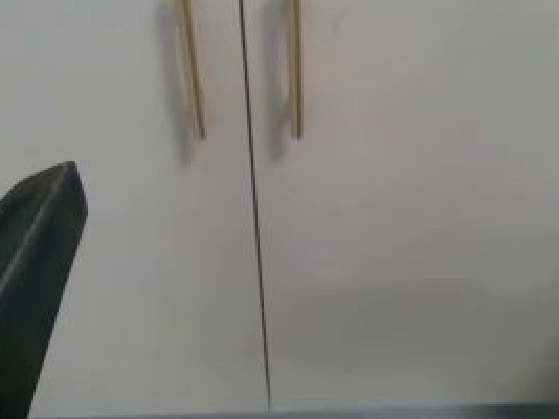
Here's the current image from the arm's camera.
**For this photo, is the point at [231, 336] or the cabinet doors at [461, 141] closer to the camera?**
The cabinet doors at [461, 141], by the look of it.

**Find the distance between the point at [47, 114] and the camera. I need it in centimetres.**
The camera is 57.0 centimetres from the point at [47, 114].

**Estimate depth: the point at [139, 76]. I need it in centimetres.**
54.8 centimetres.

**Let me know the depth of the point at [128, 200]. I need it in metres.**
It's 0.633 metres away.

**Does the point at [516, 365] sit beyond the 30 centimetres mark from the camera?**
Yes.

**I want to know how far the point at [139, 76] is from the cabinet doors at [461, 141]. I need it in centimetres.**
The distance is about 28.0 centimetres.

